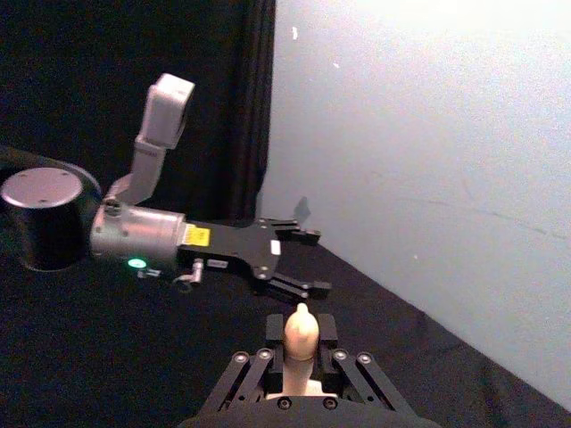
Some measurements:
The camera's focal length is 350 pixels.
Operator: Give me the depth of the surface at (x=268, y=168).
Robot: It's roughly 38.5 in from the lens.
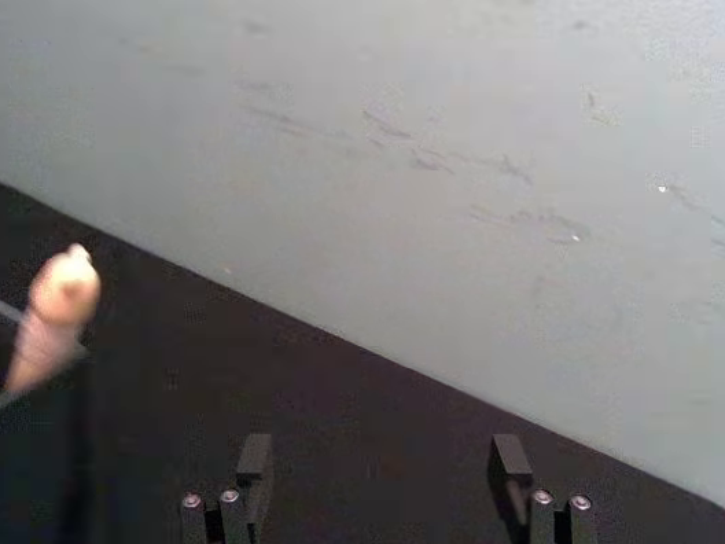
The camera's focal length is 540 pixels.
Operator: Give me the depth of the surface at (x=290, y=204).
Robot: It's roughly 17.8 in from the lens.
